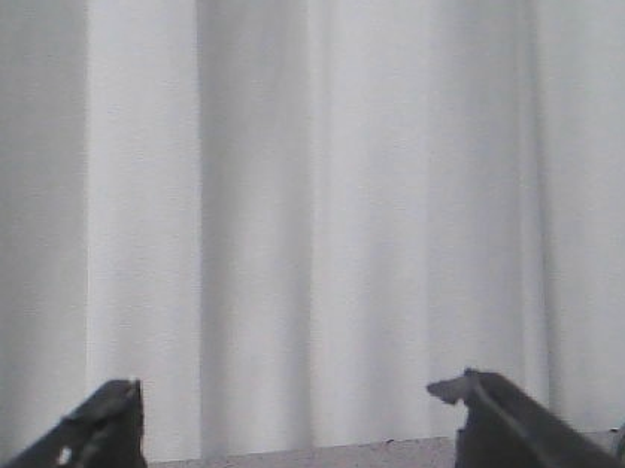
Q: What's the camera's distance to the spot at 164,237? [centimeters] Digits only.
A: 59.2
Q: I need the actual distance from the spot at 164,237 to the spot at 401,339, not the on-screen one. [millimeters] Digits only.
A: 215
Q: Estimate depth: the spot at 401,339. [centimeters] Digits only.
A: 62.0
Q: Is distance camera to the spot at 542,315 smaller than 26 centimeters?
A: no
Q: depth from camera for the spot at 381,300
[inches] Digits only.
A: 24.2
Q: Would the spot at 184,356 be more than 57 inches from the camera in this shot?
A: no
